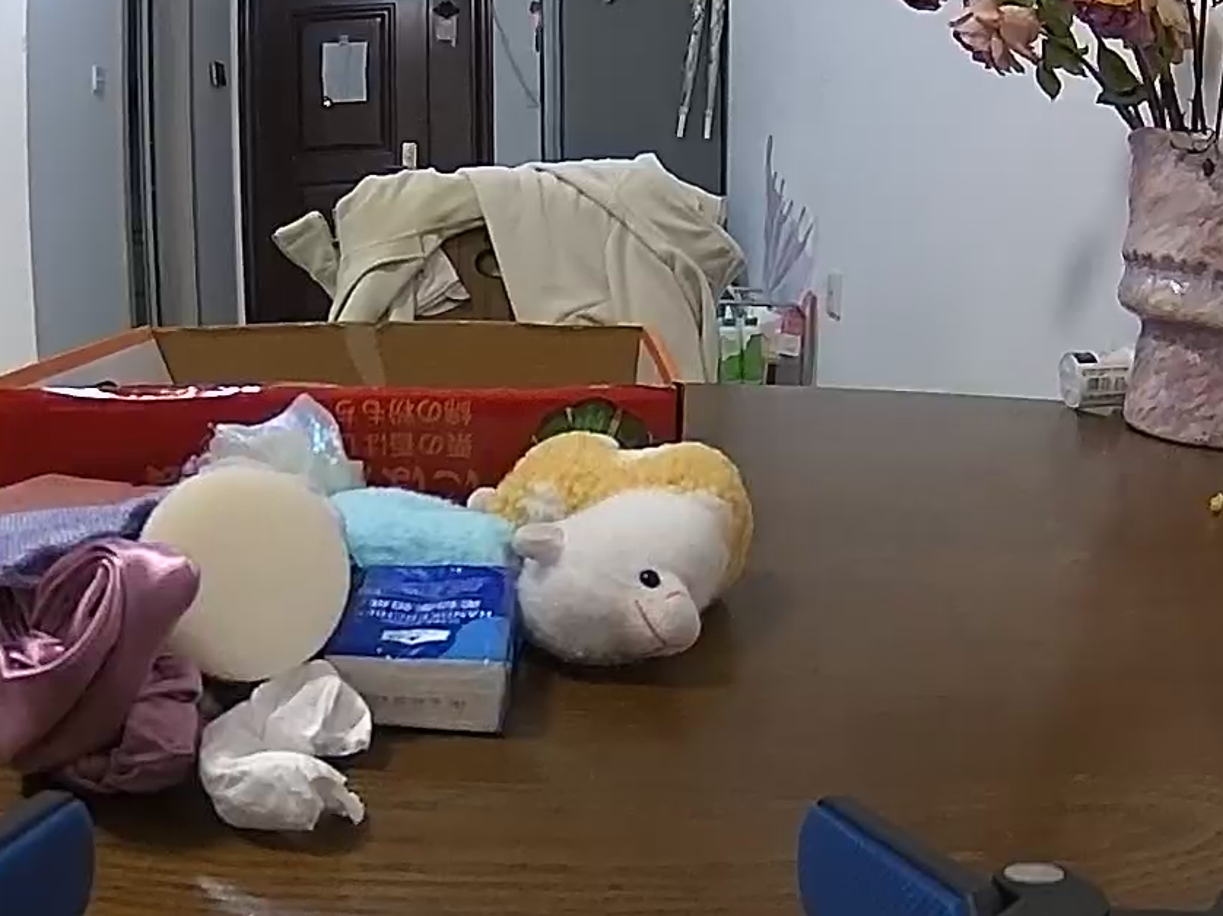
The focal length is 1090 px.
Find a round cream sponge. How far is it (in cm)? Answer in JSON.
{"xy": [264, 538], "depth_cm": 28.7}
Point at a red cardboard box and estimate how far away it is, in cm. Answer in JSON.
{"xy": [442, 407], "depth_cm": 45.1}
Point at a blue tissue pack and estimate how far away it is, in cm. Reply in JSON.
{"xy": [426, 643], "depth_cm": 30.7}
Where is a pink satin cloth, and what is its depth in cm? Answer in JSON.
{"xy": [62, 670], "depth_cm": 23.9}
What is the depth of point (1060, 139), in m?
1.00
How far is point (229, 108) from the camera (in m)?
4.54
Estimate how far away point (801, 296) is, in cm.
221.0
